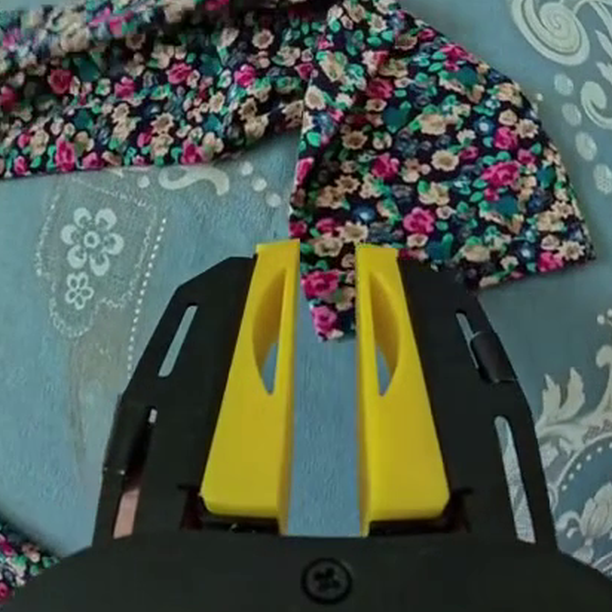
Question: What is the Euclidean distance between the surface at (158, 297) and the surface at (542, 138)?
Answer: 8.1 inches.

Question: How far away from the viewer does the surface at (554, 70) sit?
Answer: 7.6 inches.

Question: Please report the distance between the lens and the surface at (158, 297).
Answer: 7.5 inches.

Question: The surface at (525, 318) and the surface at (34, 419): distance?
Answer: 9.9 inches.

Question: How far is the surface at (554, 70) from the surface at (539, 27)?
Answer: 1.3 inches.

